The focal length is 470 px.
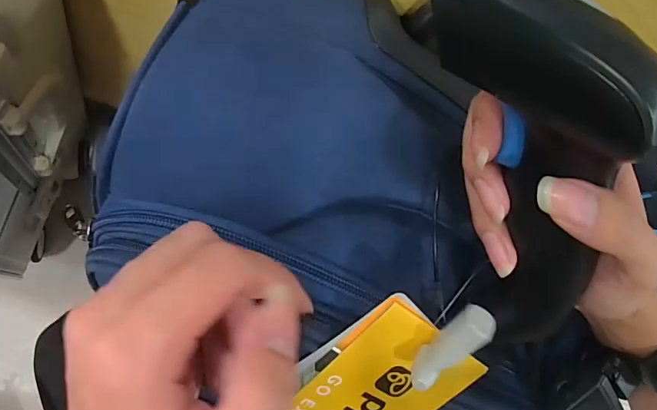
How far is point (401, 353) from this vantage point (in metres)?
0.200

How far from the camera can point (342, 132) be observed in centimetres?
19.9

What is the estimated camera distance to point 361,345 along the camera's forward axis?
19.7 cm

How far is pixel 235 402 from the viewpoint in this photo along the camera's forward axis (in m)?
0.118

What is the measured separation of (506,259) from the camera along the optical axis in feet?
0.587

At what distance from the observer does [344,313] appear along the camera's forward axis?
0.686 feet

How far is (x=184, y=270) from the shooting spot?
0.135 metres

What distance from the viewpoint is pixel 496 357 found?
0.782ft
